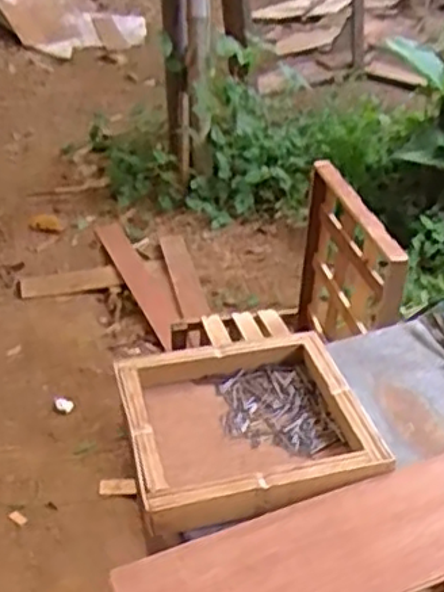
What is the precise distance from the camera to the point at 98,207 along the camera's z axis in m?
2.864

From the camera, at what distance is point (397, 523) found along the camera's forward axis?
60.6cm

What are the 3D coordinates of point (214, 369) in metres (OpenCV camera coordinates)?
(-0.008, 0.084, 0.838)

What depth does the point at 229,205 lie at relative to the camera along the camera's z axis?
2731 millimetres

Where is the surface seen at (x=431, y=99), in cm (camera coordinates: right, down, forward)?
(71.9, -65.1, 272.5)

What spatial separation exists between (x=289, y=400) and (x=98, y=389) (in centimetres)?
113.9

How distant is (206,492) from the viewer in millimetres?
645

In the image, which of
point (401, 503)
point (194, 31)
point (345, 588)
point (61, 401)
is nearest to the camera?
point (345, 588)

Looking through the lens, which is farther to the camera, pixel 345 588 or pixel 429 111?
pixel 429 111

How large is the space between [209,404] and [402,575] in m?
0.306

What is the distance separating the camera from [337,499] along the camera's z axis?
640mm

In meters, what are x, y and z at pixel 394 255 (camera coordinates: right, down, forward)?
(0.293, -0.063, 1.302)

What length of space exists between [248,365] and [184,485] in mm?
210

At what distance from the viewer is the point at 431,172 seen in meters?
2.452

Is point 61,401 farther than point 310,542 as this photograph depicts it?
Yes

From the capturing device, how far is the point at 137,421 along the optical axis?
0.730 meters

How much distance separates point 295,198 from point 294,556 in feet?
6.933

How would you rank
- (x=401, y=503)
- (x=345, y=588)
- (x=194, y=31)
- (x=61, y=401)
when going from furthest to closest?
(x=194, y=31), (x=61, y=401), (x=401, y=503), (x=345, y=588)

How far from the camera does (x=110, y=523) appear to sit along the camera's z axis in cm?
155.5

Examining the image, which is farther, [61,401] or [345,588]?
[61,401]

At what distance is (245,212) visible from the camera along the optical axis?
268.2 centimetres

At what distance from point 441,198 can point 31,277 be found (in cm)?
130.8

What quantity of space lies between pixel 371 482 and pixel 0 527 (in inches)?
42.30
